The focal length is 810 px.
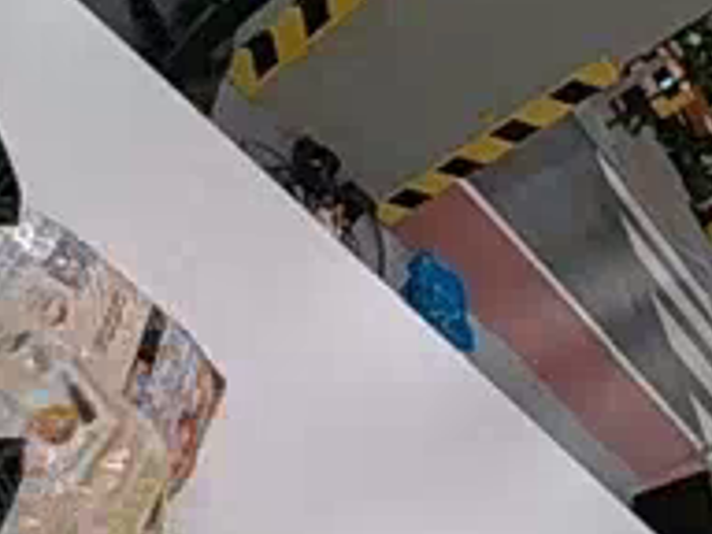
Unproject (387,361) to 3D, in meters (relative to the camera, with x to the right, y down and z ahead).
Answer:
(0.022, 0.070, 0.594)

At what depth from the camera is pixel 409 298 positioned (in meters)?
2.422

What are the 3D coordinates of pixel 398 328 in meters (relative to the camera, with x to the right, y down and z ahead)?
(0.032, 0.050, 0.648)

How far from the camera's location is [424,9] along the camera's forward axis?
2.182 metres

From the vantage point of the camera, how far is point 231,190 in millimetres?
546

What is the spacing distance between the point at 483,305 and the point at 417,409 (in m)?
2.397

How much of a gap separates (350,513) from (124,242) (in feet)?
0.677

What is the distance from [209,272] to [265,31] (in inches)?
74.33

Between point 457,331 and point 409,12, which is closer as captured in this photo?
point 409,12

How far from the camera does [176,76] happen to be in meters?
1.471

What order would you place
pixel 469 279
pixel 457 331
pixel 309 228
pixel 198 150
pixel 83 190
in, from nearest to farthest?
pixel 83 190
pixel 198 150
pixel 309 228
pixel 457 331
pixel 469 279

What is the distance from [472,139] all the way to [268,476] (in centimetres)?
206.6

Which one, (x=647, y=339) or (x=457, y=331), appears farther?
(x=647, y=339)

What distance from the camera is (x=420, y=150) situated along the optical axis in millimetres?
2432

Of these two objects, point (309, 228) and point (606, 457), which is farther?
point (606, 457)

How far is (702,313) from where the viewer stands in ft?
23.573

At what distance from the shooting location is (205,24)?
4.596ft

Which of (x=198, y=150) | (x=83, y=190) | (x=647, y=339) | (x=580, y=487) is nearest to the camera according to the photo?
(x=83, y=190)

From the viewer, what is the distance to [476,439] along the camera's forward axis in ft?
2.136

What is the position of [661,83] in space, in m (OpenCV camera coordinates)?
(2.998, -1.803, 8.413)

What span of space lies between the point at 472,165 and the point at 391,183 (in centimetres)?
24.7

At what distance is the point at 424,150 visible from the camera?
243.1cm

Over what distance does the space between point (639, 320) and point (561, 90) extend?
297.1cm
